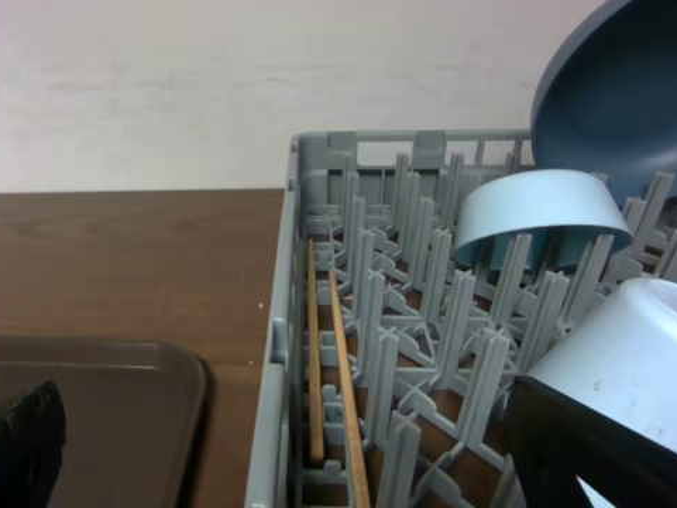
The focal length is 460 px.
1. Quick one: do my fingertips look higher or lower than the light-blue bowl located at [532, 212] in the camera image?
lower
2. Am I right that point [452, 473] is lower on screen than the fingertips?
yes
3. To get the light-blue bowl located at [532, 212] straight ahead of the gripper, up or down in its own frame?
down
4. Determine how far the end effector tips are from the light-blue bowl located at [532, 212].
27.3 cm
